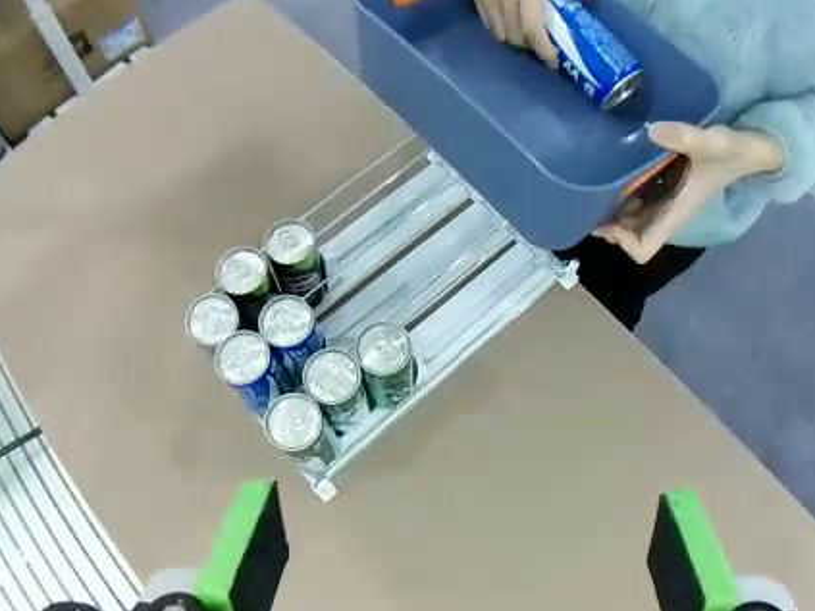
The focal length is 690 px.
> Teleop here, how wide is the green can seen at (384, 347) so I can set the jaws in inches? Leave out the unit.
1.8
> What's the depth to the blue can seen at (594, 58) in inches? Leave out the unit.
22.7
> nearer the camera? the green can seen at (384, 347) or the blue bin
blue bin
